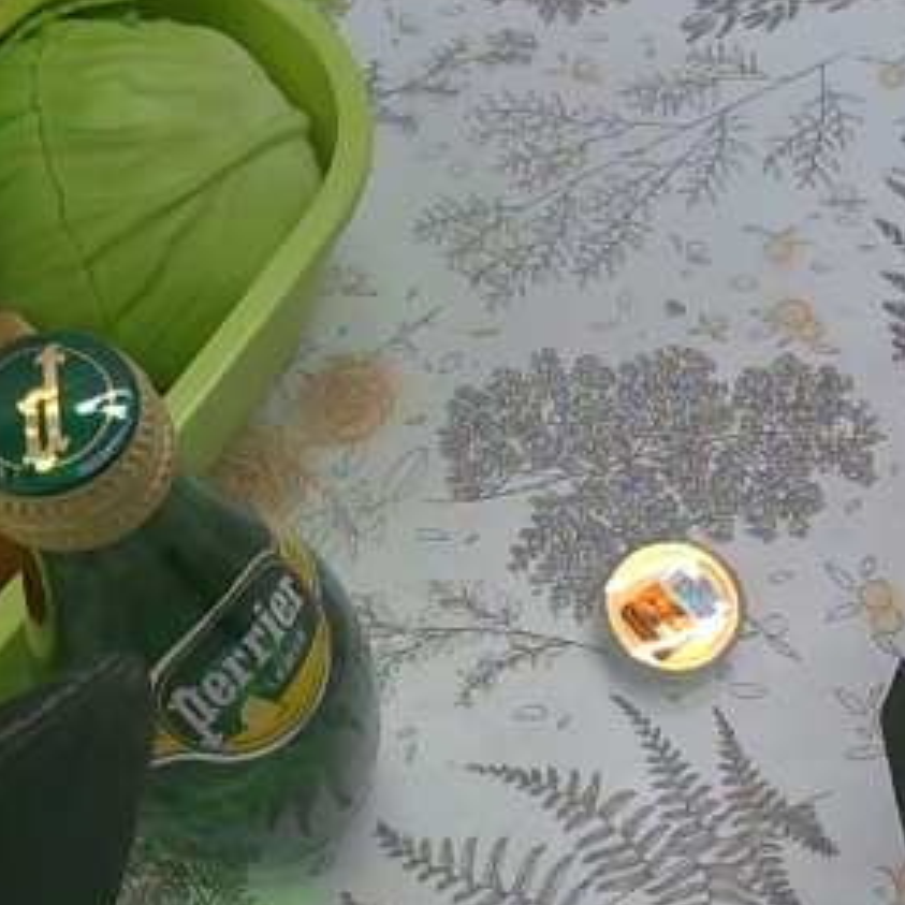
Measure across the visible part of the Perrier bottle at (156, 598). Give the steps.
True span ~ 4.3 cm
Opposite edges: (49, 662), (273, 529)
Span in pixels = sqrt((273 - 49)**2 + (662 - 529)**2) = 261 px
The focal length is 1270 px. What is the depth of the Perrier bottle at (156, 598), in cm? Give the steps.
Depth = focal length * true span / span in pixels = 1270 * 4.3 / 261 = 20.9 cm
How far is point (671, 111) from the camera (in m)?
0.428
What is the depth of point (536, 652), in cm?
35.0
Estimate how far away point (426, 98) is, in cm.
42.6
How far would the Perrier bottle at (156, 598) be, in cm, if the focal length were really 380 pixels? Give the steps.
Depth = focal length * true span / span in pixels = 380 * 4.3 / 261 = 6.3 cm
